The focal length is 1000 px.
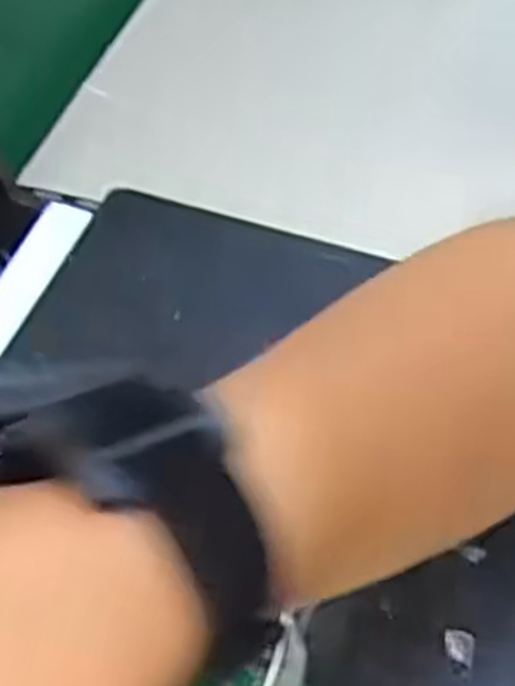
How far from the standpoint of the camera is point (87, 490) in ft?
0.56

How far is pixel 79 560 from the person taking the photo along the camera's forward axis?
16.2cm

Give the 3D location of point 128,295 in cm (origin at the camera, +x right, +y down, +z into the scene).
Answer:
(-5.6, -2.1, 43.8)

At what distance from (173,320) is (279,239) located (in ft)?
0.20

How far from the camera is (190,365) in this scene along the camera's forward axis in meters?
0.42

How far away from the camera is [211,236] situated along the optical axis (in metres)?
0.45

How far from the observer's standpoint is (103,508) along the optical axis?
0.17 metres

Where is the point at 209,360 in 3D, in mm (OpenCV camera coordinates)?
(-20, 8, 422)

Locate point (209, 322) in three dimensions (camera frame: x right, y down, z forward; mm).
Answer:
(-20, -9, 429)

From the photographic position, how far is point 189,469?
17.8 cm

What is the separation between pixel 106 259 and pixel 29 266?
40 mm

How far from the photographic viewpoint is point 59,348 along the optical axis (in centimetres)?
42.7

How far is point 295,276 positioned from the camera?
43.5 centimetres

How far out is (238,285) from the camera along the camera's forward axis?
43.5 centimetres
